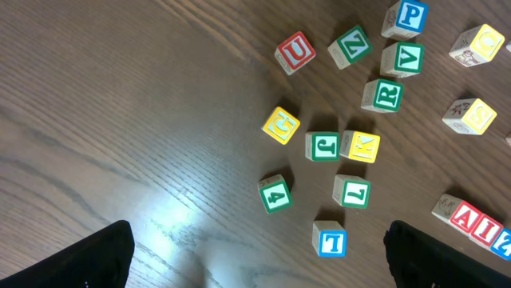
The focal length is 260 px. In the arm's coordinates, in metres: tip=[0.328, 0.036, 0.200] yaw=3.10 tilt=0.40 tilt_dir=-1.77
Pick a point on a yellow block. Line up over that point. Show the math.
Yellow block: at (364, 142)
Where the gripper would land: (244, 162)
Error right in the picture ≈ 0.126 m
Error up in the picture ≈ 0.024 m
Picture right, in the arm's axes = (cos(yaw), sin(yaw)) = (cos(3.10), sin(3.10)) = (-0.999, 0.042)
Picture up, in the arm's axes = (-sin(yaw), cos(yaw)) = (-0.042, -0.999)
Move = error right × picture right + error up × picture up = 0.126 × (-0.999, 0.042) + 0.024 × (-0.042, -0.999) = (-0.127, -0.019) m
Target = tip + move = (0.328, 0.036) + (-0.127, -0.019) = (0.201, 0.017) m
Distance to move = √((-0.127)² + (-0.019)²) = 0.128 m
Lined up to begin with (within 0.02 m)? 0.128 ≥ 0.02, so no
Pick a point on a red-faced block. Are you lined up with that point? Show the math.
Red-faced block: at (465, 217)
Where the gripper would land: (244, 162)
Error right in the picture ≈ 0.248 m
Error up in the picture ≈ -0.059 m
Picture right, in the arm's axes = (cos(yaw), sin(yaw)) = (cos(3.10), sin(3.10)) = (-0.999, 0.042)
Picture up, in the arm's axes = (-sin(yaw), cos(yaw)) = (-0.042, -0.999)
Move = error right × picture right + error up × picture up = 0.248 × (-0.999, 0.042) + (-0.059) × (-0.042, -0.999) = (-0.245, 0.069) m
Target = tip + move = (0.328, 0.036) + (-0.245, 0.069) = (0.083, 0.105) m
Distance to move = √((-0.245)² + 0.069²) = 0.255 m
Lined up (within 0.02 m)? 0.255 ≥ 0.02, so no
